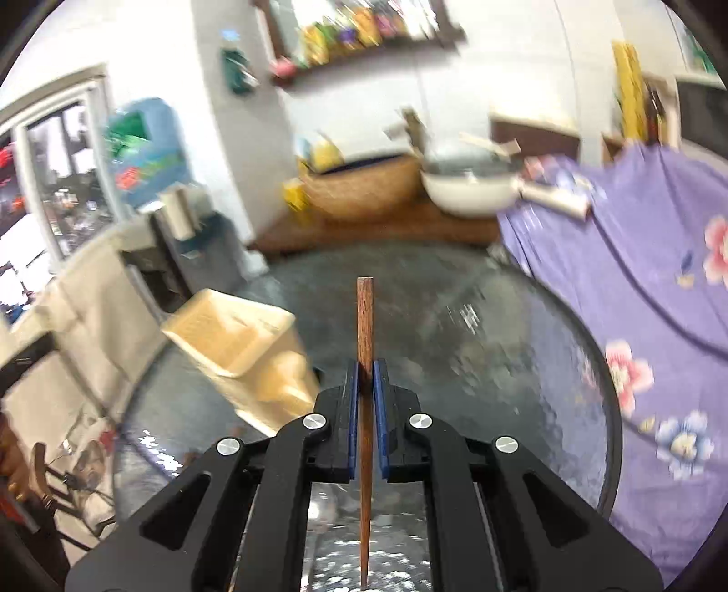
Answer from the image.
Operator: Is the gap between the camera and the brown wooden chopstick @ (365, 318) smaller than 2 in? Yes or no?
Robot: No.
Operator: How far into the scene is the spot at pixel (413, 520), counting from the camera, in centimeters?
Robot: 18.7 cm.
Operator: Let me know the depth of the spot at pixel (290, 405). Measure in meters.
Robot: 0.228 m.
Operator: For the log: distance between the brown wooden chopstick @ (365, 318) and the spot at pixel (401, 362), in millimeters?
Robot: 255 mm.
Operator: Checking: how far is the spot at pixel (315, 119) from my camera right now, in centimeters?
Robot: 100.2 cm.
